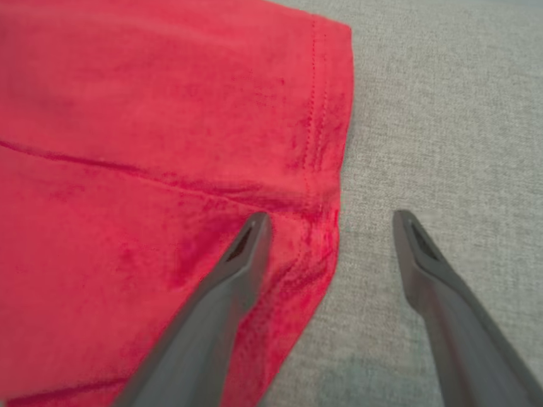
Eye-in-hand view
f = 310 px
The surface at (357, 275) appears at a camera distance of 11 cm.
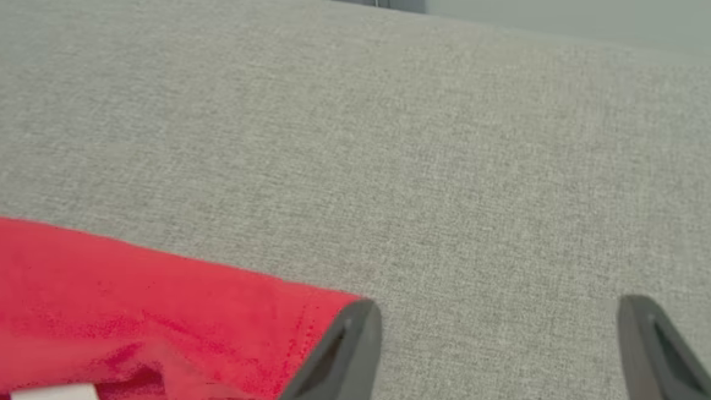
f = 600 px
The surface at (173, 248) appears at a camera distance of 24 cm.
